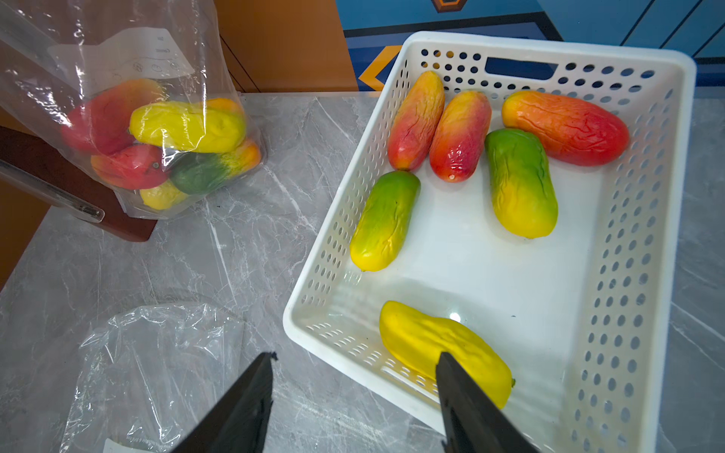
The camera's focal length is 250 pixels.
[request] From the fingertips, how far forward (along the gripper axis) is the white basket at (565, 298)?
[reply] 130 millimeters
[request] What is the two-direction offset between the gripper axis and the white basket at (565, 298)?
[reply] 204 millimeters right, 85 millimeters down
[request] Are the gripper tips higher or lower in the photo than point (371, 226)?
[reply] lower
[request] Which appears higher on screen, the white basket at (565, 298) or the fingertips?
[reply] the white basket at (565, 298)
